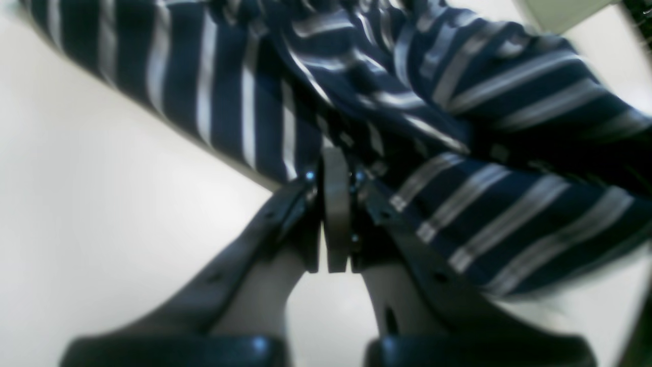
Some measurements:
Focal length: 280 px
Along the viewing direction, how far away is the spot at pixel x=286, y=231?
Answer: 3.2 inches.
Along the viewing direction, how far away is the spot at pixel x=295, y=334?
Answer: 6.3 inches.
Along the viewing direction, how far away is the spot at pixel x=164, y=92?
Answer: 6.4 inches.
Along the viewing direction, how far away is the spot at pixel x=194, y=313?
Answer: 2.1 inches.
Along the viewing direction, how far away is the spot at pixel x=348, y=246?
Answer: 3.7 inches.
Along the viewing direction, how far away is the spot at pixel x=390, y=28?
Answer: 9.0 inches.
